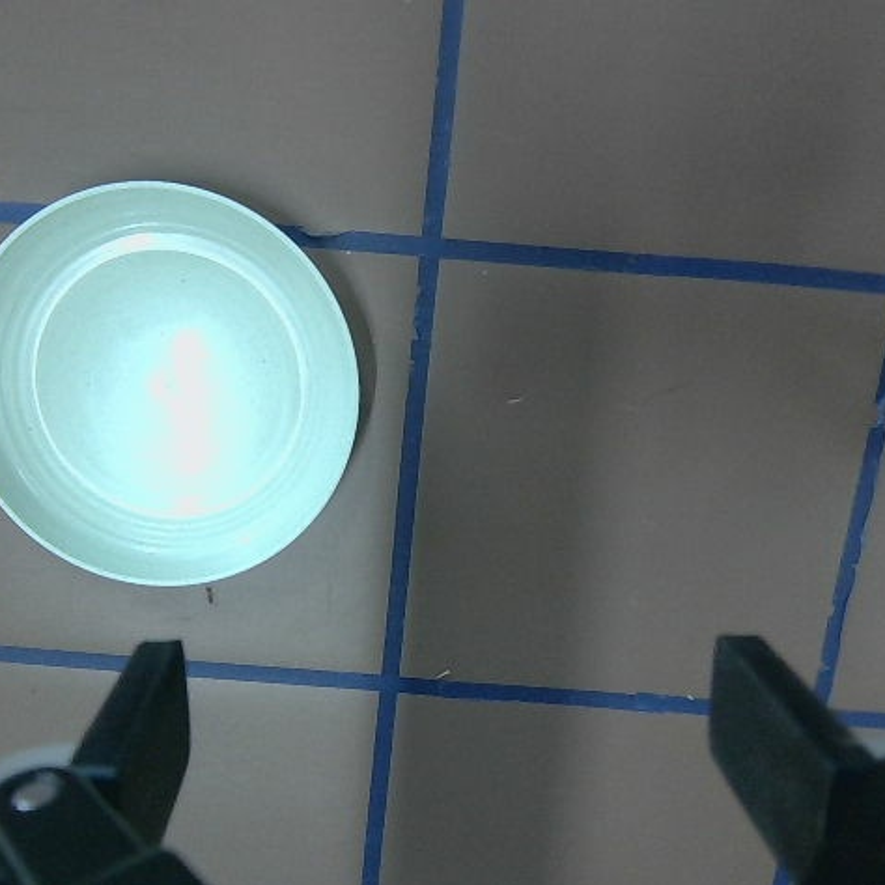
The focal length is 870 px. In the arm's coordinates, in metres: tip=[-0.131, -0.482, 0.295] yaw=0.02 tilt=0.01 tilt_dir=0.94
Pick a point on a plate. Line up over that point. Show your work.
Plate: at (155, 363)
Going straight down, the gripper lands at: (415, 408)
Error right in the picture ≈ -0.130 m
Error up in the picture ≈ 0.027 m
Picture right, in the arm's axes = (cos(yaw), sin(yaw)) = (cos(0.02), sin(0.02)) = (1.000, 0.020)
Picture up, in the arm's axes = (-sin(yaw), cos(yaw)) = (-0.020, 1.000)
Move = error right × picture right + error up × picture up = -0.130 × (1.000, 0.020) + 0.027 × (-0.020, 1.000) = (-0.131, 0.024) m
Target = tip + move = (-0.131, -0.482) + (-0.131, 0.024) = (-0.262, -0.458) m
Distance to move = √((-0.131)² + 0.024²) = 0.133 m
Already lined up (within 0.02 m)? 0.133 ≥ 0.02, so no
